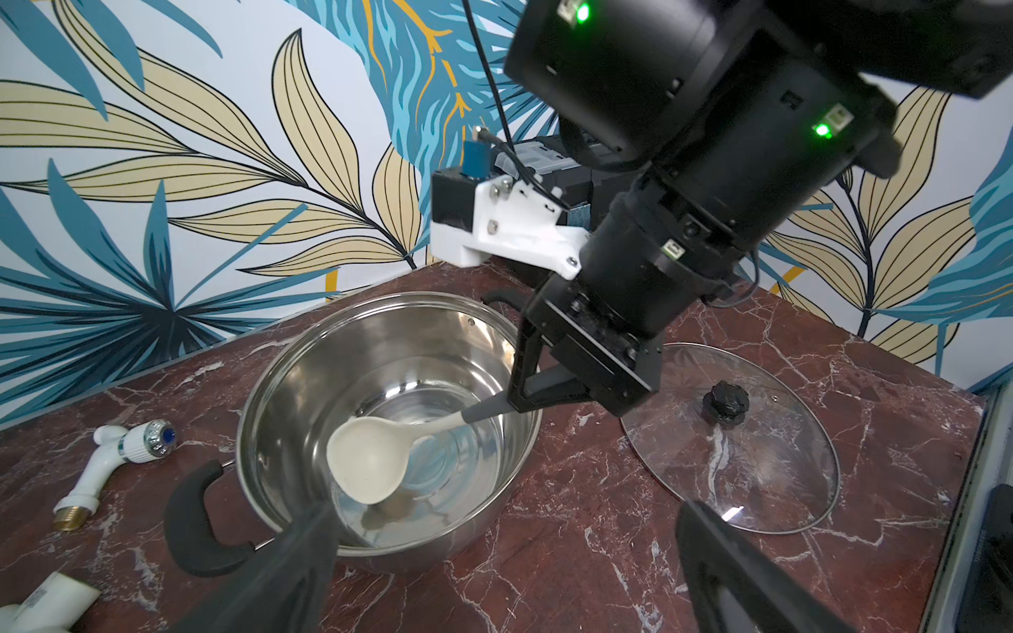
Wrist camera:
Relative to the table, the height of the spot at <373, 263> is 2.0 cm.
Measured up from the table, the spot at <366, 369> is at 4.9 cm.
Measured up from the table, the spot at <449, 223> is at 28.4 cm.
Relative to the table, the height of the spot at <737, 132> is 34.4 cm.
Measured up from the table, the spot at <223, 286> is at 6.3 cm.
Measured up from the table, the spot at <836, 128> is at 34.8 cm.
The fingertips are 27.7 cm off the table.
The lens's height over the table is 37.8 cm.
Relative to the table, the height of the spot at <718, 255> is 30.4 cm.
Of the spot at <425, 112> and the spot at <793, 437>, the spot at <793, 437> is lower.
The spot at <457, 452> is 0.0 cm above the table.
